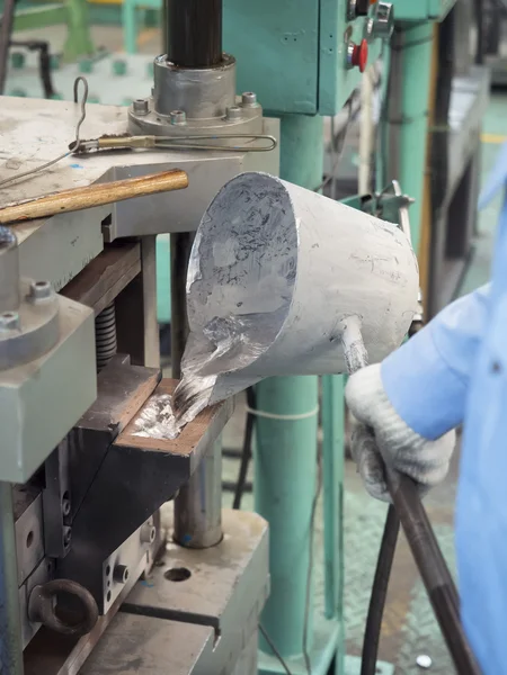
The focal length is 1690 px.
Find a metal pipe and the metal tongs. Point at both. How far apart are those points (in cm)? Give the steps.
Metal pipe: at (290, 443), depth ≈ 268.6 cm
Metal tongs: at (180, 143), depth ≈ 206.0 cm
Offset across the image ≈ 43.1 cm
Depth offset = 268.6 − 206.0 = 62.6 cm
Total distance = √(offset across the image² + depth offset²) = √(43.1² + 62.6²) = 76.0 cm
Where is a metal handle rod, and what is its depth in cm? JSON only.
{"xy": [432, 570], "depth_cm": 166.0}
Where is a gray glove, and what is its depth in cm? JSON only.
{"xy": [391, 439], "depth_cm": 181.6}
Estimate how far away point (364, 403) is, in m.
1.826
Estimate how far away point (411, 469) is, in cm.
181.6
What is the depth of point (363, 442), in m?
1.861
